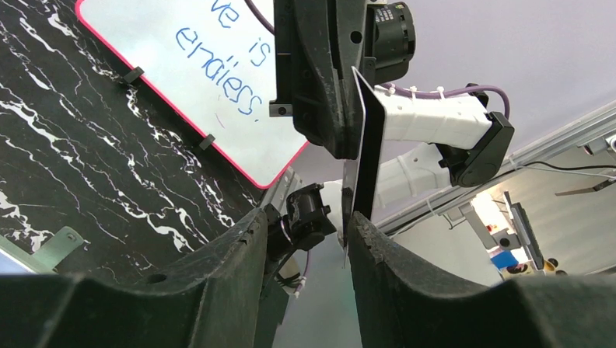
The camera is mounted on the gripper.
Question: Would you say point (396, 89) sits under 90 centimetres away from the camera? Format: JSON
Answer: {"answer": true}

Question: Please tell me the depth of point (325, 175) as seen from the camera. [centimeters] Format: JSON
Answer: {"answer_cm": 86.0}

Question: How far into the scene is point (285, 124), counting from the camera in centimeters? Format: JSON
Answer: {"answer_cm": 65.8}

Question: I'd like the distance from the camera to point (600, 262). [centimeters] Format: JSON
Answer: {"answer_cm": 252.6}

